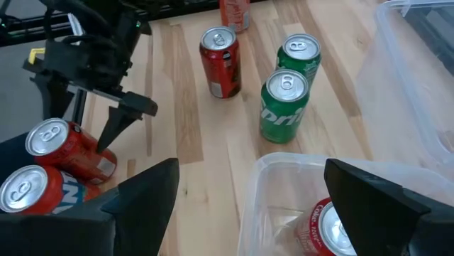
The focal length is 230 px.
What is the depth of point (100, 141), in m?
0.321
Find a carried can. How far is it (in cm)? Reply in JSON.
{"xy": [320, 234], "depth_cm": 21.1}
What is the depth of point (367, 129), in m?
0.392
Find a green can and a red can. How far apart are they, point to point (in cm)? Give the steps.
Green can: at (286, 86), depth: about 30.3 cm
Red can: at (220, 45), depth: about 34.7 cm
Offset in the image plane: about 11.3 cm
Depth offset = 34.7 - 30.3 = 4.4 cm
Straight-line distance = sqrt(offset in the image plane^2 + depth offset^2) = sqrt(11.3^2 + 4.4^2) = 12.1 cm
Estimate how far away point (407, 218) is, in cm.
6.2
